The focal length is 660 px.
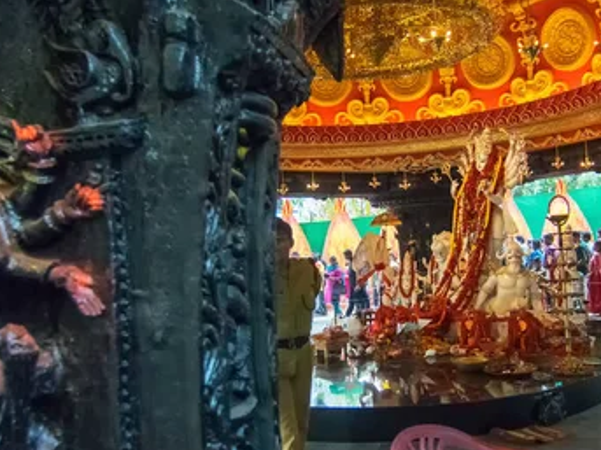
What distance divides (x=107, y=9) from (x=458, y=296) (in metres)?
6.82

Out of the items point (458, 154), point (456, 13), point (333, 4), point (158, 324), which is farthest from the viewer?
point (458, 154)

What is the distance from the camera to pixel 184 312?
1287 millimetres

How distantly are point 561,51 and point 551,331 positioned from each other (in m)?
3.41

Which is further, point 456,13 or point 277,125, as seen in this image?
point 456,13

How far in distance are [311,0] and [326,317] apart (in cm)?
1459

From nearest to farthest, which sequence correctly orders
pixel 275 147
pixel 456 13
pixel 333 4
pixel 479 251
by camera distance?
pixel 275 147, pixel 333 4, pixel 456 13, pixel 479 251

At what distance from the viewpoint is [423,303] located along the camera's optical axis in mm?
8171

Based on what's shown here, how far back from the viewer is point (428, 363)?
673 cm

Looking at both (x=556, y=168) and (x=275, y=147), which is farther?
(x=556, y=168)

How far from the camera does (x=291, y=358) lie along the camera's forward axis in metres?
3.21

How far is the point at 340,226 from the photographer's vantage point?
16.7 metres

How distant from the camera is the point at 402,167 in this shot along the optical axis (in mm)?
10234

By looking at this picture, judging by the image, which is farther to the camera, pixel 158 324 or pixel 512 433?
pixel 512 433

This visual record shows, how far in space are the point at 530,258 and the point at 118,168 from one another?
41.5 ft

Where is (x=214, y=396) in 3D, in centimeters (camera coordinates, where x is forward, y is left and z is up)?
(132, 17, -35)

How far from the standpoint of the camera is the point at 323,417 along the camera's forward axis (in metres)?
4.82

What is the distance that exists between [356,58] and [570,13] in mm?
2705

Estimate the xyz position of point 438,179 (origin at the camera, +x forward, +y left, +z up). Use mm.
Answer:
(10757, -2284, 744)

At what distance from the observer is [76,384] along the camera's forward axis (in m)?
1.31

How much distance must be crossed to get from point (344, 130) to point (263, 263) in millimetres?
7985

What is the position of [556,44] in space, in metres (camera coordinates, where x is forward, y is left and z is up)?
(7.85, -3.07, 2.16)

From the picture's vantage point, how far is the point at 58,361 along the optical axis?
4.25 ft
